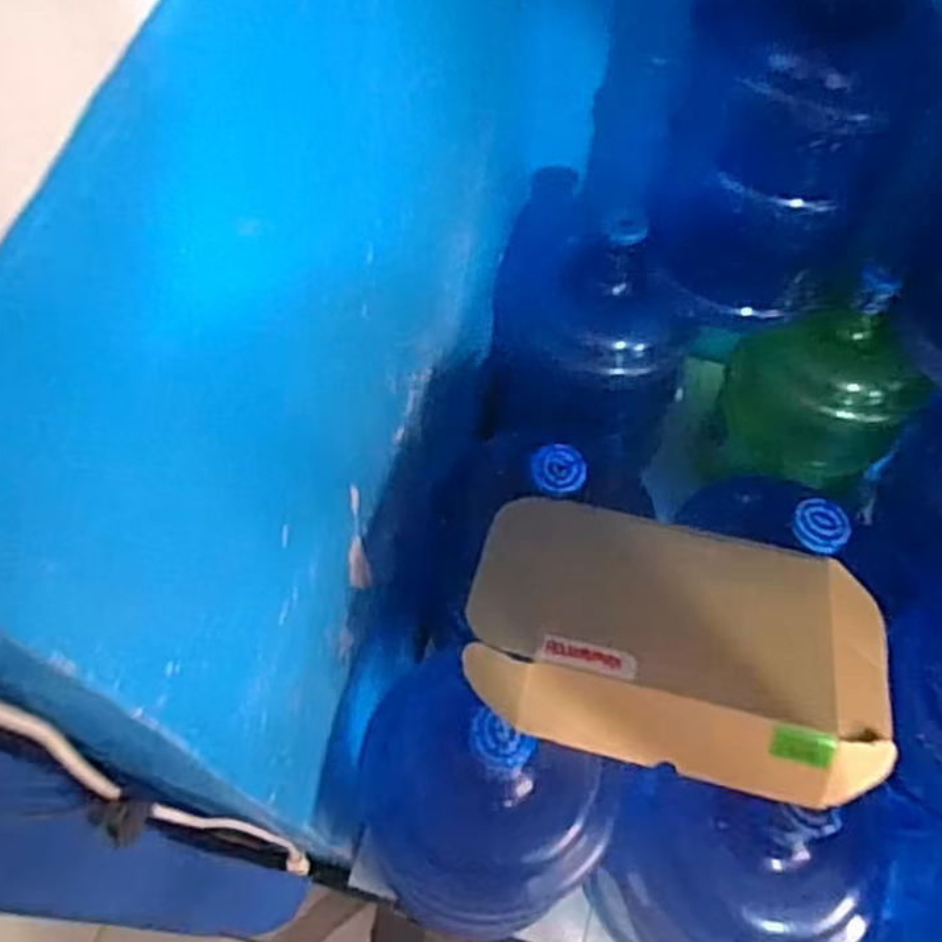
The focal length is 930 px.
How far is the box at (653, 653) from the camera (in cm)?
81.0
